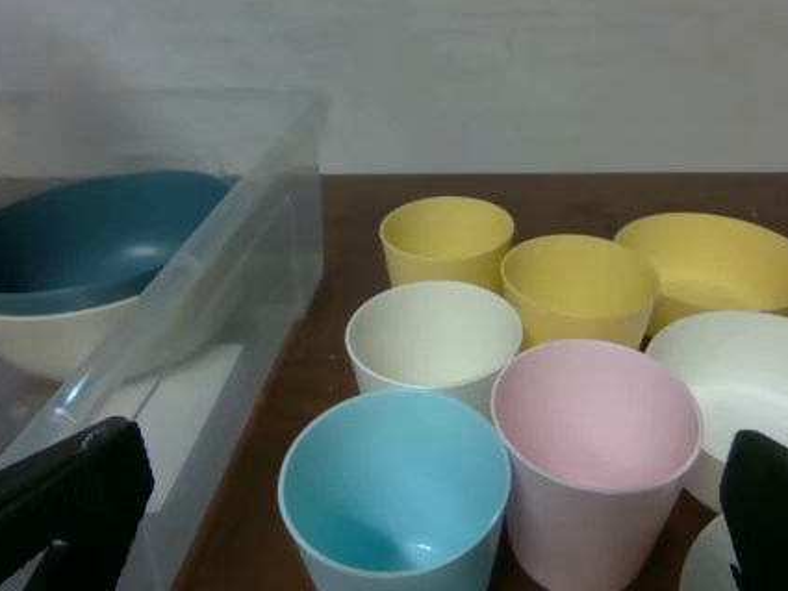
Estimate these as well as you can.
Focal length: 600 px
**How far is the white bowl @ [785, 380] from me, looking through this camera? Reply in plain English.**
The white bowl @ [785, 380] sits 32.2 centimetres from the camera.

**how far ahead of the gripper tips is the pink cup @ [599, 423] along its axis
Reply in plain English.**
The forward offset of the pink cup @ [599, 423] from the gripper's fingertips along the tool axis is 13.5 centimetres.

**Measure the sideways offset of the pink cup @ [599, 423] from the jaws. Reply in plain English.**
The left/right gap between the gripper fingers and the pink cup @ [599, 423] measures 7.4 centimetres to the right.

**In this wrist-cam shot, is the white bowl @ [785, 380] on the left or the right side of the fingers? Reply in plain English.**
To center on the white bowl @ [785, 380], the arm must translate right.

**What is the projected distance from the fingertips to the light blue cup @ [397, 462] along the approach direction? Reply in plain English.**
Along the tool axis, the light blue cup @ [397, 462] sits beyond the tool tip by 11.5 centimetres.

**My fingers vs the light blue cup @ [397, 462]: how far apart, left to right? Reply in plain English.**
Centering the tool tip on the light blue cup @ [397, 462] calls for a sideways translation of 1.2 centimetres to the left.

